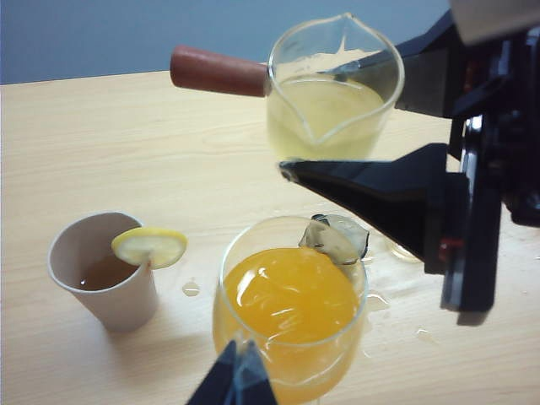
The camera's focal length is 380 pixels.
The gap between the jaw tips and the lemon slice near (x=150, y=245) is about 21.0 cm.
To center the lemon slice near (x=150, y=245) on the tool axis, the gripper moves 8.7 cm left and 8.7 cm down.
